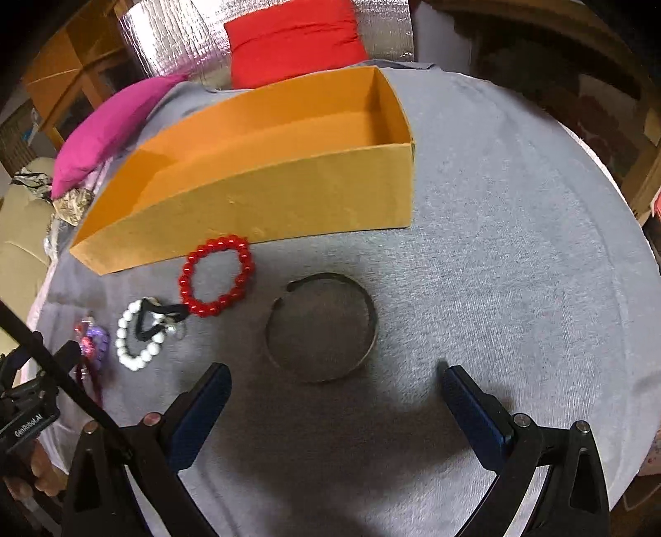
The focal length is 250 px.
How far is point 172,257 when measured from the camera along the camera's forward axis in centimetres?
17.8

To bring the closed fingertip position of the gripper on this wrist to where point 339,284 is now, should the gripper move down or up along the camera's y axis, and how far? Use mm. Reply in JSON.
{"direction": "up", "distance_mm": 41}

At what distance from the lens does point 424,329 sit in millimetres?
127

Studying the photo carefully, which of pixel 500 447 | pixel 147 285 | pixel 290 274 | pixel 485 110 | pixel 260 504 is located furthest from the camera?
pixel 485 110

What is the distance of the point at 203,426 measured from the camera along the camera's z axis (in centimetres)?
7.6

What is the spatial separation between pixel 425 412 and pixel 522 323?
0.249ft

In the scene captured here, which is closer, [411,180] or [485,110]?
[411,180]

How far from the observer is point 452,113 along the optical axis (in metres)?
0.231

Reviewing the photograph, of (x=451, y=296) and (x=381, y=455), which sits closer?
(x=381, y=455)

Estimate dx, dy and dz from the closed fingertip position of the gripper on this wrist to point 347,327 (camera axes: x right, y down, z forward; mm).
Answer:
(5, -17, 6)

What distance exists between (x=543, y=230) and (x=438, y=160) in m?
0.110

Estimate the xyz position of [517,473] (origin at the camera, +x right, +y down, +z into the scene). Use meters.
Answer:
(0.047, 0.047, 0.040)

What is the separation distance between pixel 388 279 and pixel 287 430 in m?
0.100

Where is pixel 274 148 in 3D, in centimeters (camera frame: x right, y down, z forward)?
(-6.4, -15.2, 23.5)

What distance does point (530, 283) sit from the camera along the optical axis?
12.6cm

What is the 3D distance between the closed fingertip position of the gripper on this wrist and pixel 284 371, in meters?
0.029

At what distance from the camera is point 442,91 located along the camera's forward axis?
0.883ft

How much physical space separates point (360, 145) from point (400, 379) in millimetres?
201

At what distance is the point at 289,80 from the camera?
208 mm

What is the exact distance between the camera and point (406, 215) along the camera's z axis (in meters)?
0.146

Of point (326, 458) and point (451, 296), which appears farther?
point (451, 296)

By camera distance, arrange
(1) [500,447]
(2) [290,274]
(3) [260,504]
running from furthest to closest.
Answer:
(2) [290,274] > (3) [260,504] > (1) [500,447]

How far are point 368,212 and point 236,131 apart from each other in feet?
0.806

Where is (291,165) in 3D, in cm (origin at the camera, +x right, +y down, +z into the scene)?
(-2.1, -6.1, 11.2)

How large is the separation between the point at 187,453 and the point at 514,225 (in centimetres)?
22.6

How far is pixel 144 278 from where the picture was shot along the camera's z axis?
0.191m

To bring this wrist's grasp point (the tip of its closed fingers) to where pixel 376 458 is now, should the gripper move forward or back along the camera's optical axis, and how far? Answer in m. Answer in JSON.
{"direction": "back", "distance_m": 0.028}
